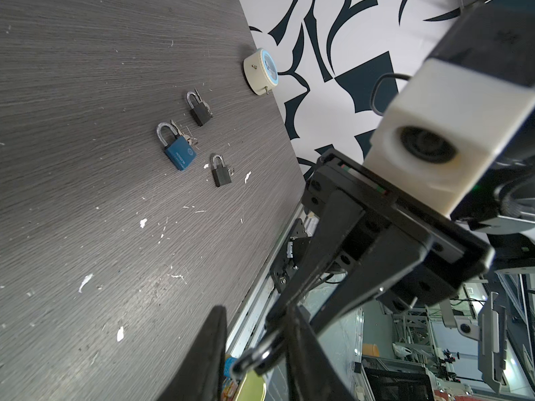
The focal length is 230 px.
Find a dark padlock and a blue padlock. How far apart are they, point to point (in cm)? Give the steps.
Dark padlock: at (201, 112), depth ≈ 37.2 cm
Blue padlock: at (178, 151), depth ≈ 31.3 cm
Difference across the image ≈ 7.2 cm
Depth difference = 37.2 - 31.3 = 5.9 cm
Distance = √(difference across the image² + depth difference²) = √(7.2² + 5.9²) = 9.3 cm
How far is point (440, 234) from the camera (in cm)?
12.0
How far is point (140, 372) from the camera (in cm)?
23.2
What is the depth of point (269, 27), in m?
0.651
